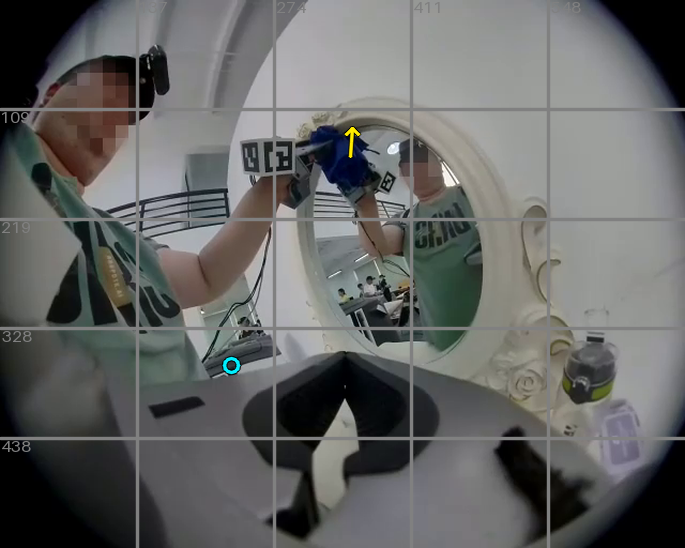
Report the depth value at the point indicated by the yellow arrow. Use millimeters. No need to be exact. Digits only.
275
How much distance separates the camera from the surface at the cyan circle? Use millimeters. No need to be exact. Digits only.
563
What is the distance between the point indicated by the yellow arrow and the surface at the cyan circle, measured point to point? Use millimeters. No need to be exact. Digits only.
918
